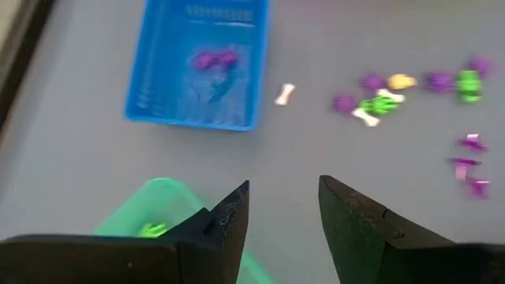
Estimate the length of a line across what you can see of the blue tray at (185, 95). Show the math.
Actual size ≈ 11.2 cm
Edge pixels: (137, 53), (263, 66)
Size in pixels = sqrt((263 - 137)^2 + (66 - 53)^2) = 127 px
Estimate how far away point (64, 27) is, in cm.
29.1
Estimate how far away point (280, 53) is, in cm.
28.2
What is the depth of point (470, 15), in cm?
28.8
